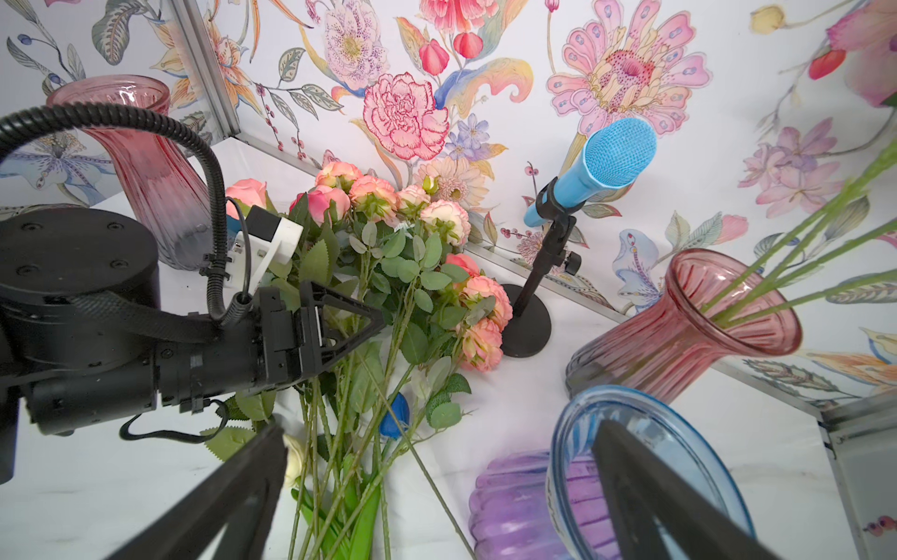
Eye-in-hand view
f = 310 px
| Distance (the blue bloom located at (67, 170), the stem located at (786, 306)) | 960 millimetres |
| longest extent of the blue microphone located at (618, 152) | 105 millimetres |
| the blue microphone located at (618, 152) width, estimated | 44 millimetres |
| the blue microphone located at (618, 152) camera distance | 239 millimetres |
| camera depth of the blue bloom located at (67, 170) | 523 millimetres |
